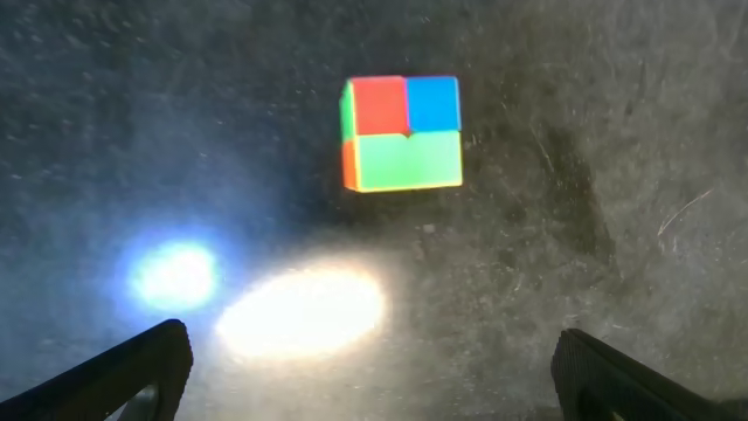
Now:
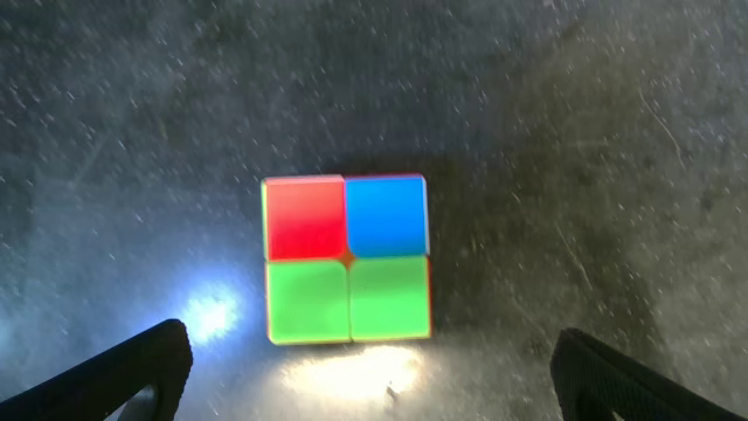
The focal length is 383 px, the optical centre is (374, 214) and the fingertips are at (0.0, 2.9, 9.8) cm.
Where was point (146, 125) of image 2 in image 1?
[221, 48]
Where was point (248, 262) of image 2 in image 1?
[311, 154]
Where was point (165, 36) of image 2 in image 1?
out of view
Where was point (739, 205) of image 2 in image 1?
[649, 111]
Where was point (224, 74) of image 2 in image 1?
[284, 7]
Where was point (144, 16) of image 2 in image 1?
out of view
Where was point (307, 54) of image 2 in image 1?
out of view
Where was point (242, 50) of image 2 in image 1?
out of view
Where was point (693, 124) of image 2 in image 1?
[623, 52]
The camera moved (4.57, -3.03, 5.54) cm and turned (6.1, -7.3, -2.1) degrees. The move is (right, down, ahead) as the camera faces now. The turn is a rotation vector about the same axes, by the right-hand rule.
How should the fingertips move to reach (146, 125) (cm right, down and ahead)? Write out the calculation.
Match in image 1: (221, 48)
Lens distortion: small
Without the rotation = (221, 48) rotated by (-6.1, 7.3, 2.1) degrees = (285, 96)
Disparity in x = 285 - 146 = 139 px
Pixels from centre = 285 - 374 = -89 px
Depth = (focal length × move right - pixels from centre × move ahead) / disparity = (383 × 4.57 - (-89) × 5.54) / 139 = (1750.31 - (-493.06)) / 139 = 2243.37 / 139 = 16.1 cm
Right of the camera = (x - centre x) × depth / focal length = (146 - 374) × 16.1 / 383 = -9.6 cm
Down from the camera = (y - centre y) × depth / focal length = (125 - 214) × 16.1 / 383 = -3.7 cm
Offset = (right, down, depth) - fingertips = (-9.6, -3.7, 16.1) - (0.0, 2.9, 9.8) = (-9.6, -6.6, 6.3) cm
Is that point where the fingertips would close? no
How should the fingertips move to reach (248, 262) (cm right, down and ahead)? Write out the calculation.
Match in image 1: (311, 154)
Lens distortion: small
Without the rotation = (311, 154) rotated by (-6.1, 7.3, 2.1) degrees = (362, 194)
Disparity in x = 362 - 248 = 114 px
Pixels from centre = 362 - 374 = -12 px
Depth = (focal length × move right - pixels from centre × move ahead) / disparity = (383 × 4.57 - (-12) × 5.54) / 114 = (1750.31 - (-66.48)) / 114 = 1816.79 / 114 = 15.9 cm
Right of the camera = (x - centre x) × depth / focal length = (248 - 374) × 15.9 / 383 = -5.2 cm
Down from the camera = (y - centre y) × depth / focal length = (262 - 214) × 15.9 / 383 = 2.0 cm
Offset = (right, down, depth) - fingertips = (-5.2, 2.0, 15.9) - (0.0, 2.9, 9.8) = (-5.2, -0.9, 6.1) cm
Is that point where the fingertips would close? no
